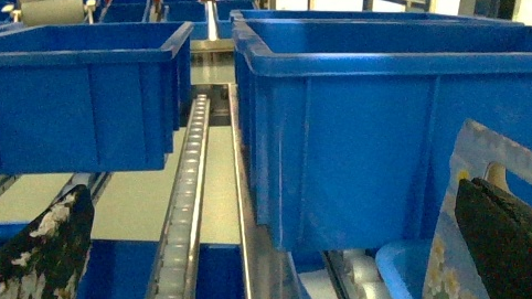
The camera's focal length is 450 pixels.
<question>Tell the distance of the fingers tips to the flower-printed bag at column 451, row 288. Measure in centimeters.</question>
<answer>24.7</answer>
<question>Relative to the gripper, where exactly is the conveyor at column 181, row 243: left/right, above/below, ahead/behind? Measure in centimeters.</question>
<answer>6.8 to the left, 28.8 down, 23.9 forward</answer>
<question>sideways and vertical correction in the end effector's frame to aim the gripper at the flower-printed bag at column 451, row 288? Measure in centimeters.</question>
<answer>12.9 to the right, 18.2 down</answer>
